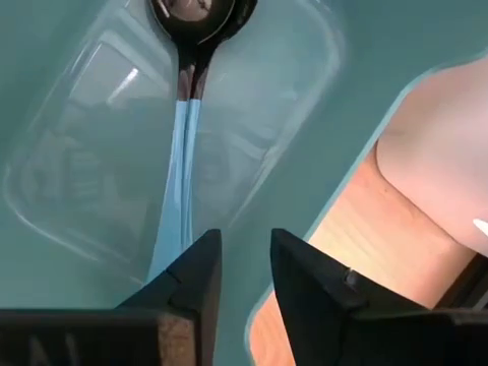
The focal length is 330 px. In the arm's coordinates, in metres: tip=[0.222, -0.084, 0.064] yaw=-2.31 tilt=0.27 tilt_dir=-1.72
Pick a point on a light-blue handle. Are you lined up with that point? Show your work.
Light-blue handle: pixel (179, 174)
Spot straight below the gripper: (202, 191)
Offset right in the image: about -0.013 m
Offset up in the image: about 0.011 m
Image right, in the arm's axes = (cos(yaw), sin(yaw)) = (cos(-2.31), sin(-2.31)) = (-0.674, -0.739)
Image up, in the arm's axes = (-sin(yaw), cos(yaw)) = (0.739, -0.674)
Move = offset right * image right + offset up * image up = -0.013 * (-0.674, -0.739) + 0.011 * (0.739, -0.674) = (0.017, 0.002) m
New position = tip + move = (0.222, -0.084) + (0.017, 0.002) = (0.239, -0.082) m
Length of the move = sqrt(0.017^2 + 0.002^2) = 0.017 m
Lined up (within 0.02 m)? 0.017 < 0.02, so yes
